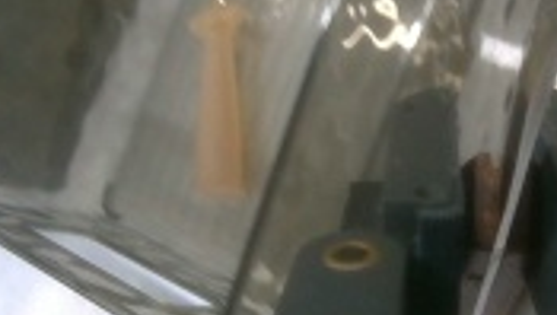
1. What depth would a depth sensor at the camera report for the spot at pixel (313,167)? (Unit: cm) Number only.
18.8
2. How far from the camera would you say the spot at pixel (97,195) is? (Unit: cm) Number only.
34.0
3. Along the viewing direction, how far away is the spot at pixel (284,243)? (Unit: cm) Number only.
18.8
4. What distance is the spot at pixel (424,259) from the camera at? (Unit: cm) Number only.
7.4
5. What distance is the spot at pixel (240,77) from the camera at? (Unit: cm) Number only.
29.1
